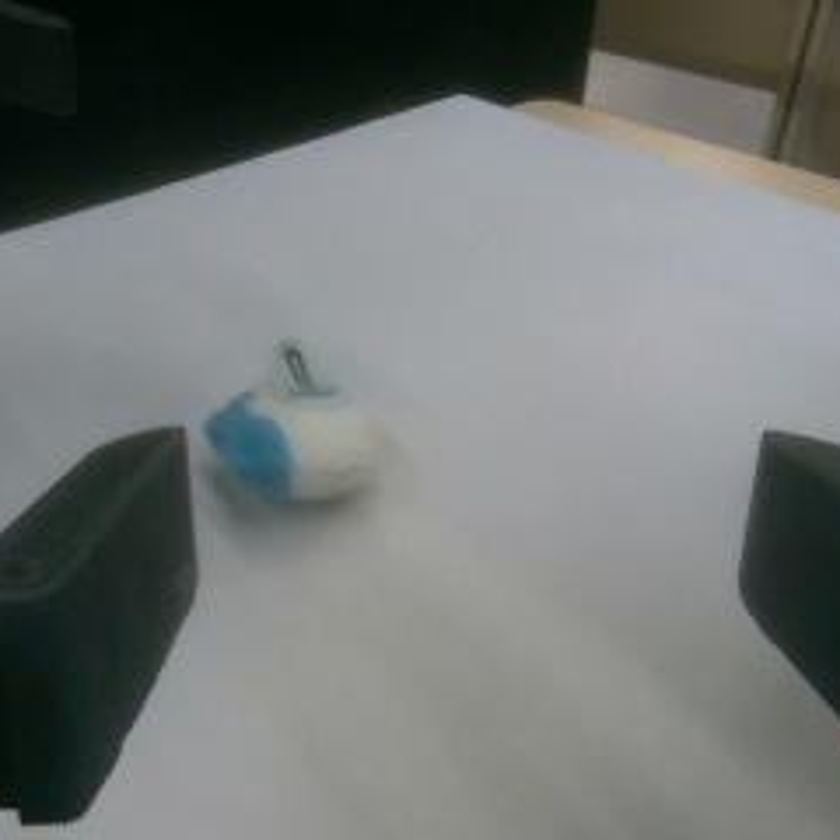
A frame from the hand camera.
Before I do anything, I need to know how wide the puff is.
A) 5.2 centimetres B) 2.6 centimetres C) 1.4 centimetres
A)
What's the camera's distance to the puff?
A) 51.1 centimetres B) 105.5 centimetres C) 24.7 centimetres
C)
